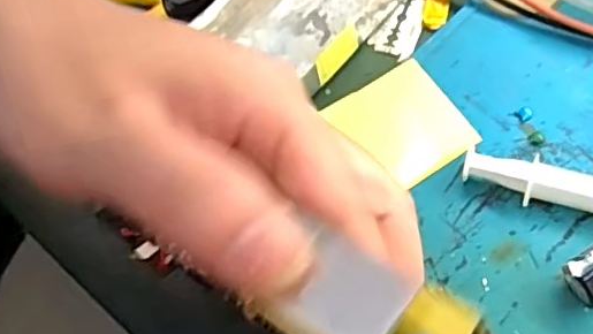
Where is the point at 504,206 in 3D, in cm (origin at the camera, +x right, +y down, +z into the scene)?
(8.2, 1.6, 25.4)

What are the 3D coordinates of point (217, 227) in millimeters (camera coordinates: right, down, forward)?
(-15, 13, 150)

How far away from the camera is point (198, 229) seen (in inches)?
5.95

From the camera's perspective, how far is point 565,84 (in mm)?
272

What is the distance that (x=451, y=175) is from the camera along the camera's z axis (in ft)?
0.869

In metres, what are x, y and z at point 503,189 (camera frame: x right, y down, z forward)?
(0.082, 0.009, 0.256)

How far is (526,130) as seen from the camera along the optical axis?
26.7 centimetres

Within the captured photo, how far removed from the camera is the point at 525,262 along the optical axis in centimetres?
24.0

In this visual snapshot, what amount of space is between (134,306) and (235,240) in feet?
0.482

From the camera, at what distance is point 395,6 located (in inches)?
12.37

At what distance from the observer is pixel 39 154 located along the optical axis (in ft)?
0.584

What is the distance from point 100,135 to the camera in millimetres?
164

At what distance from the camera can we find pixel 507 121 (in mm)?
270
